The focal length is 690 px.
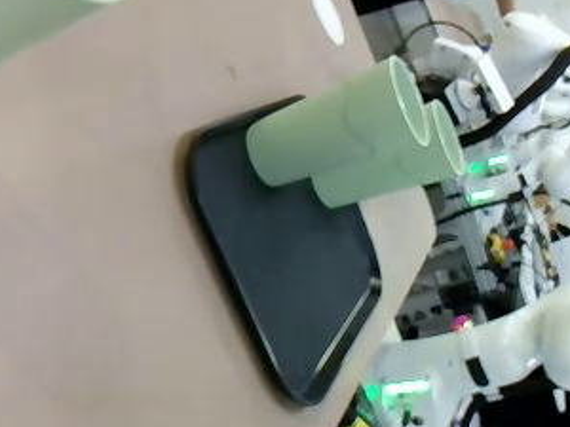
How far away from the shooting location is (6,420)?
1.081 feet

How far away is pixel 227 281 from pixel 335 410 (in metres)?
0.189

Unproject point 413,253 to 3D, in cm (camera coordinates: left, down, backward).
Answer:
(-19.7, 6.1, -105.4)

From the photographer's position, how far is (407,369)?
3.646 feet

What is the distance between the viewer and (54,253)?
0.403m

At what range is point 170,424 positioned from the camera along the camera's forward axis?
1.454 ft

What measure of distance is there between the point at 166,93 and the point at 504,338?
725 millimetres

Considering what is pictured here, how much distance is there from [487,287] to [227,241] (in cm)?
214.1

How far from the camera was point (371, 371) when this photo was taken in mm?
1140

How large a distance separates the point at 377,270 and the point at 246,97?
0.944 ft

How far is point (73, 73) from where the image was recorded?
0.468 meters

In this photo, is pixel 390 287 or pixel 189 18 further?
pixel 390 287

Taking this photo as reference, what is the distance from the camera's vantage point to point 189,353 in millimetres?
489

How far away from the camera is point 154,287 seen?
480 millimetres

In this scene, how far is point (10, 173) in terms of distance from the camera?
1.275ft

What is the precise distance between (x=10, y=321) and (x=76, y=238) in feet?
0.275

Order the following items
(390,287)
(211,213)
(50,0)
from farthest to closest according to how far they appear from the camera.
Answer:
1. (390,287)
2. (211,213)
3. (50,0)

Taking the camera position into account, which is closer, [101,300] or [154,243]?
[101,300]

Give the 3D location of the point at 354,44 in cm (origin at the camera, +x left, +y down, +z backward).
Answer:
(-11.2, -28.4, -113.5)

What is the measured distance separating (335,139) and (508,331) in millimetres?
594

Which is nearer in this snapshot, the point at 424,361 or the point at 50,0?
the point at 50,0

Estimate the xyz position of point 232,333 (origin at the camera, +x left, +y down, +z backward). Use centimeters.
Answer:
(4.2, 9.5, -54.6)

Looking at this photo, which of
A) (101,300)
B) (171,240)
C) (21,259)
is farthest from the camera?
(171,240)
